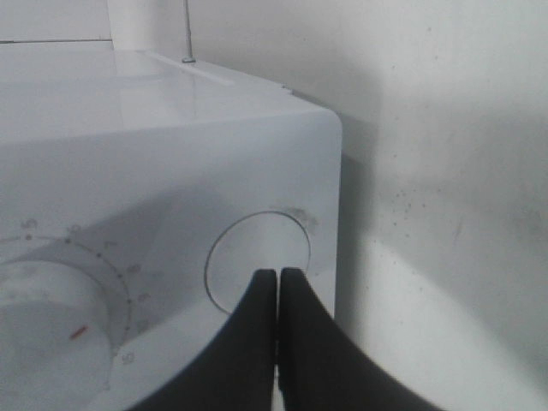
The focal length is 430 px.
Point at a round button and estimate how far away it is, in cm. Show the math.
Position in the image: (269, 239)
Edge pixels: (205, 283), (302, 228)
Size in the image = sqrt((302 - 205)**2 + (283 - 228)**2) = 112 px
Physical size ~ 3.4 cm
Depth = focal length * physical size / size in the image = 430 * 3.4 / 112 = 13.1 cm
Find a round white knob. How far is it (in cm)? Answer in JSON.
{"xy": [56, 355], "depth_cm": 9.7}
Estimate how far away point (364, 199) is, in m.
0.157
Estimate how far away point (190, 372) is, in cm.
7.0
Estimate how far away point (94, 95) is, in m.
0.153
